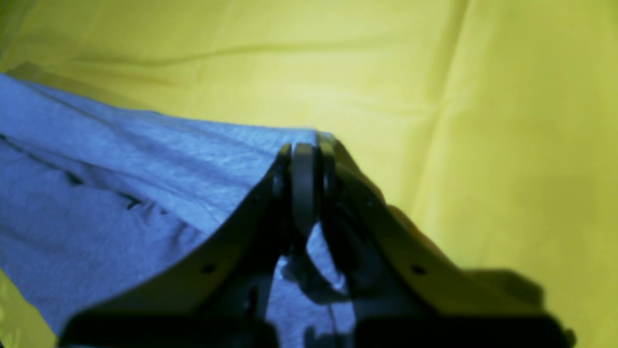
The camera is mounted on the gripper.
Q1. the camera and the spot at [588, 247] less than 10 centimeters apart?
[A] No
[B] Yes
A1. [A] No

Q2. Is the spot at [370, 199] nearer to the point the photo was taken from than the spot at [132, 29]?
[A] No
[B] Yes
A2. [B] Yes

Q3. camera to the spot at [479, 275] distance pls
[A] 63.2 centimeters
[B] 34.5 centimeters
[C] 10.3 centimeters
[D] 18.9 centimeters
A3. [D] 18.9 centimeters

